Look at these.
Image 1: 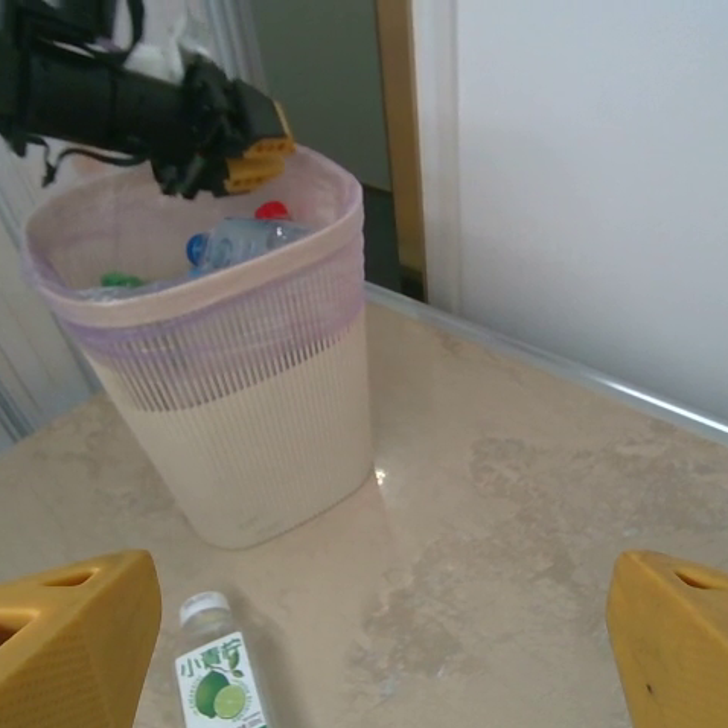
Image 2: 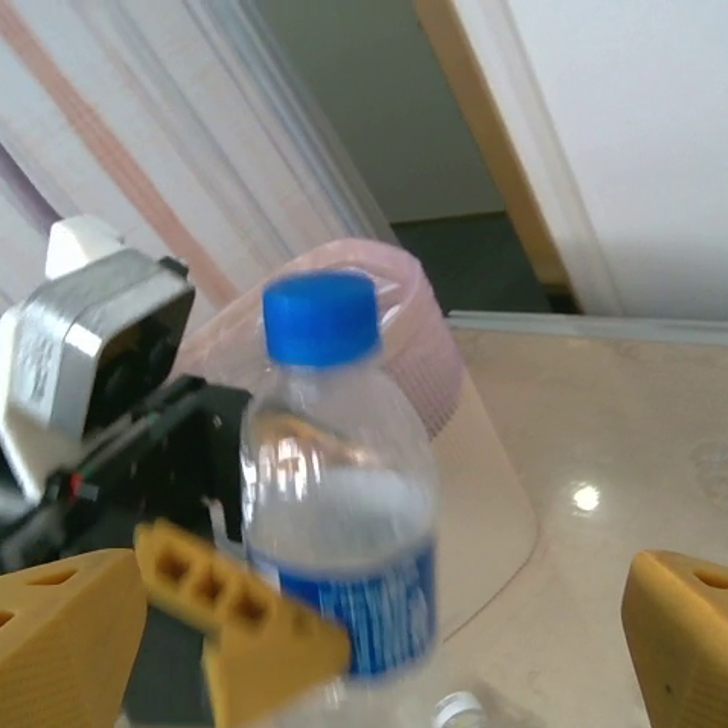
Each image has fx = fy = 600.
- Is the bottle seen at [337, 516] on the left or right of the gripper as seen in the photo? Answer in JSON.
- {"result": "left"}
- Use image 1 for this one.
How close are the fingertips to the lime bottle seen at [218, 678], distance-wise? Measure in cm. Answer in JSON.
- {"result_cm": 42.1}
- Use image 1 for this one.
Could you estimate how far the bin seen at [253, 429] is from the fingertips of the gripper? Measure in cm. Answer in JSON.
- {"result_cm": 39.6}
